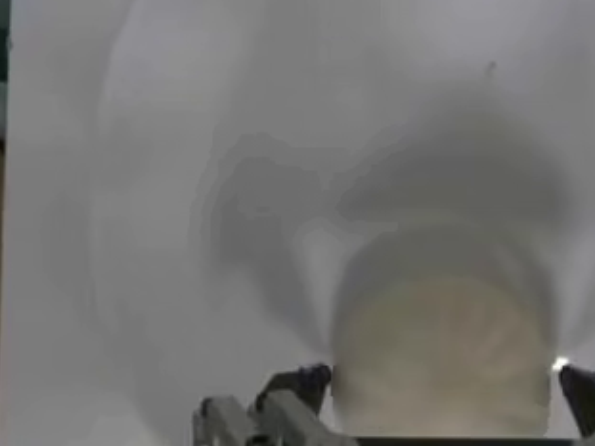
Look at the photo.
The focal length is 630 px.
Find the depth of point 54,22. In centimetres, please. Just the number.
26.3

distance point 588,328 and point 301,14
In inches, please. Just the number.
6.3

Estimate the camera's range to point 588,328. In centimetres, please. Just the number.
22.7

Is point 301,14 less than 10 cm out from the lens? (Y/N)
N.

